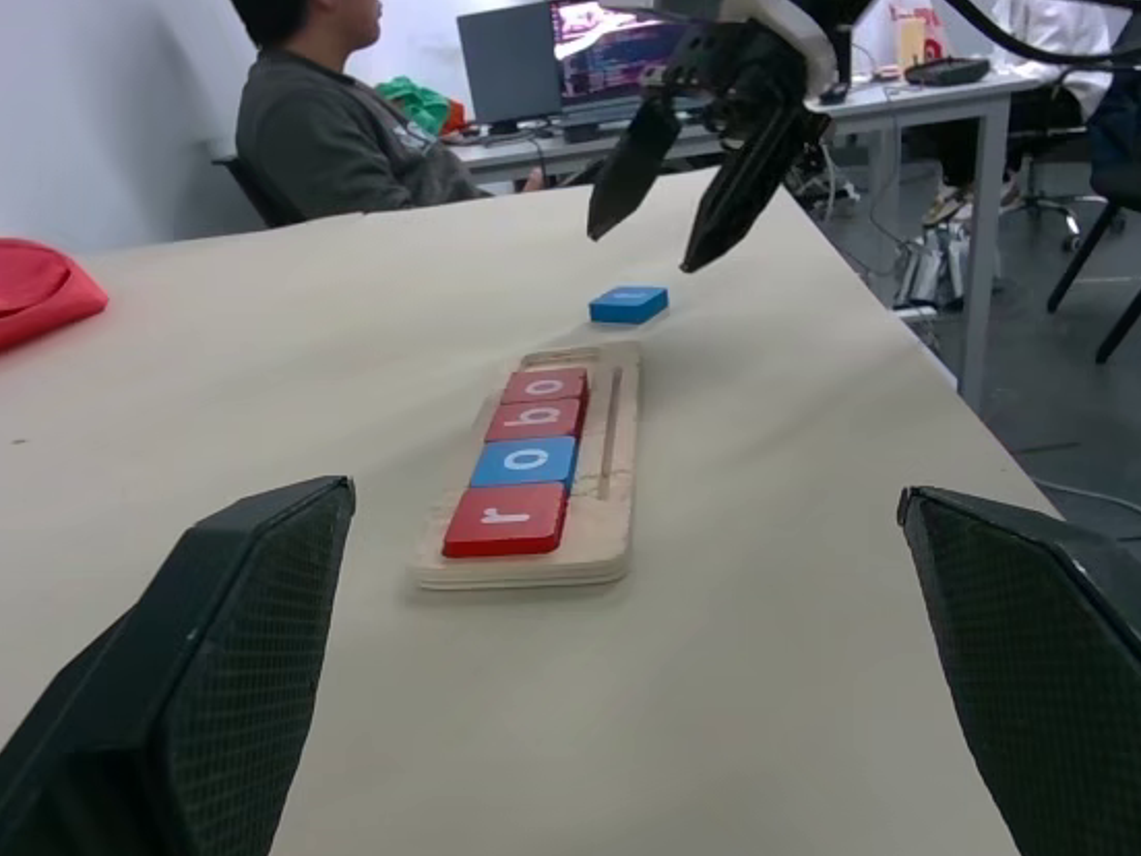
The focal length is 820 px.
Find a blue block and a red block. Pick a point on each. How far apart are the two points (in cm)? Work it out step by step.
Blue block: at (509, 464), depth ~ 24.4 cm
Red block: at (503, 522), depth ~ 21.4 cm
Difference across the image ~ 1.5 cm
Depth difference = 24.4 - 21.4 = 3.0 cm
Total distance = sqrt(difference across the image**2 + depth difference**2) = sqrt(1.5**2 + 3.0**2) = 3.4 cm
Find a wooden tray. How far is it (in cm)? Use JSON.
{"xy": [592, 557], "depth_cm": 20.2}
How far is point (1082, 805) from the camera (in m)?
0.067
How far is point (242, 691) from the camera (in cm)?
6.8
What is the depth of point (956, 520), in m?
0.090
